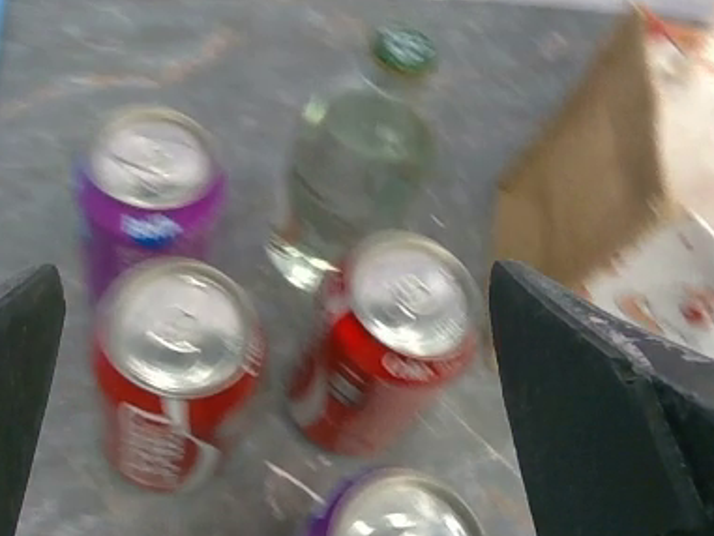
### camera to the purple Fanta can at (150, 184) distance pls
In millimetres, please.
Looks like 302 mm.

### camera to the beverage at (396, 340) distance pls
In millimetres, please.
Looks like 278 mm.

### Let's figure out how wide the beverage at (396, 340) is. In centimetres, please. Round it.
Just about 6 cm.

